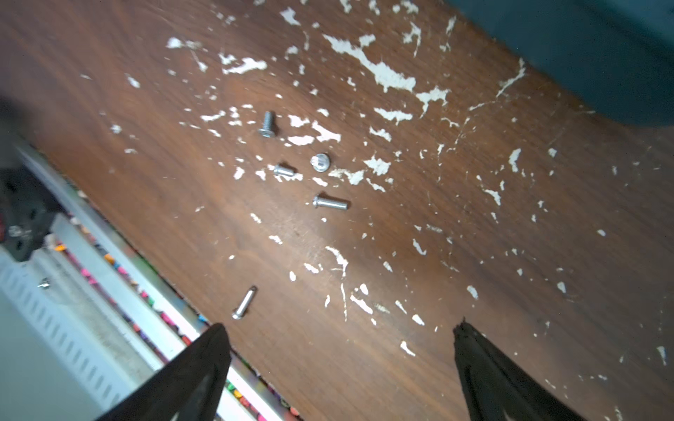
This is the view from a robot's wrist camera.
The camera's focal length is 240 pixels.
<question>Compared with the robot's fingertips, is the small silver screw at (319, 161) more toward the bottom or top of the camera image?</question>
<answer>top</answer>
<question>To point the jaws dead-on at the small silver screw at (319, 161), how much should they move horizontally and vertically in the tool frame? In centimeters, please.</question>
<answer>left by 1.4 cm, up by 4.1 cm</answer>
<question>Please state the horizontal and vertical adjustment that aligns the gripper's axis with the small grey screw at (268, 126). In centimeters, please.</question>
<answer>left by 5.1 cm, up by 6.0 cm</answer>
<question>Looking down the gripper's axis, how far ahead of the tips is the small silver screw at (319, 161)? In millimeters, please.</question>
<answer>about 93 mm</answer>
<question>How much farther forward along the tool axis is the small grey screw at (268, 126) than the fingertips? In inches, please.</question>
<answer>about 4.2 in</answer>
